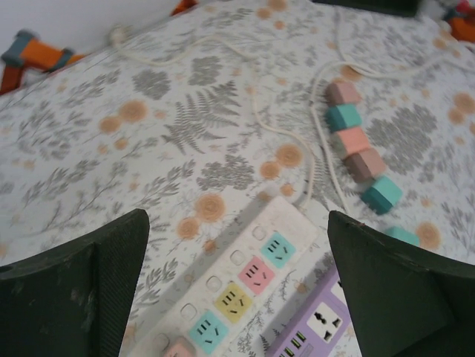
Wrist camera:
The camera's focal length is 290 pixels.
Q1. Which direction, left or right, do you sweep the white strip at x=279, y=217 to get it closer to the gripper, as the camera sees it?
(A) right
(B) left
A1. (B)

Q2. To close the horizontal gap between the white strip at x=279, y=217 and the gripper by moving only the white strip at x=279, y=217, should it be shifted left or right?
(A) right
(B) left
A2. (B)

